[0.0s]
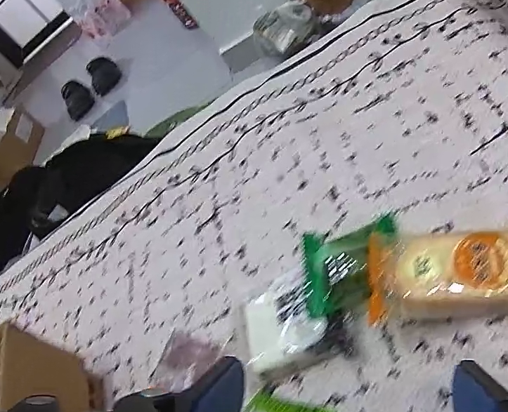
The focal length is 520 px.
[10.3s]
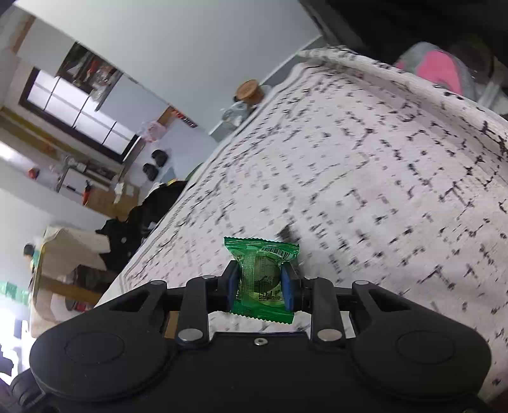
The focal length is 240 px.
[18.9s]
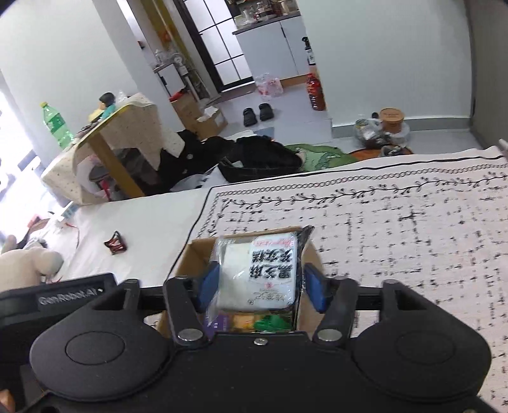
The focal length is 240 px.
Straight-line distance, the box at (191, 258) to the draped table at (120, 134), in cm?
106.6

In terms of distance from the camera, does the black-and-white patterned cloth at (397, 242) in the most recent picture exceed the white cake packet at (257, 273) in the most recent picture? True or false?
true

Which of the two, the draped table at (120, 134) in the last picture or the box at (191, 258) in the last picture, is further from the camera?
draped table

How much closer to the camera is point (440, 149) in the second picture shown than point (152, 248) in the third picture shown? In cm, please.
30.0

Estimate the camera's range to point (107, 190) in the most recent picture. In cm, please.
120.9

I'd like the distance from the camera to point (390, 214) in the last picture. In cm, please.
30.4

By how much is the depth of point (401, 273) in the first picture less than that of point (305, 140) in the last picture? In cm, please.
112.1

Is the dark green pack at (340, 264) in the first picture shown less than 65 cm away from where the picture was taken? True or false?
true

